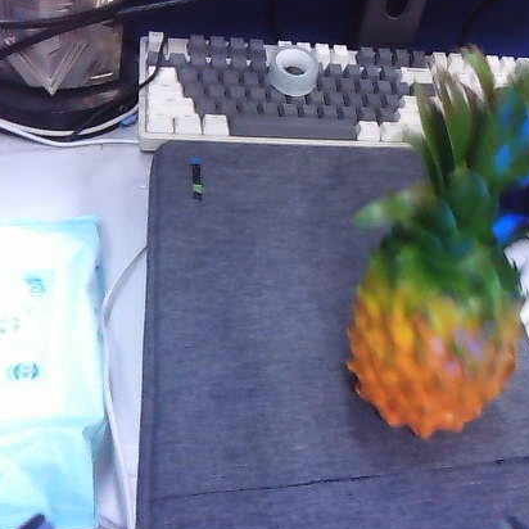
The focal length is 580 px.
Question: For a person standing opposite the camera and facing it, which side of the wipes pack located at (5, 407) is the pineapple on from their point of view, left or right?
Answer: left

Question: If I push the wipes pack from its left side, will it move toward the centre or away from the centre of the photo?
Answer: toward the centre

Question: A card covers exactly one half of the image, right or left. Which half must it be if the pineapple is hidden?
Answer: right

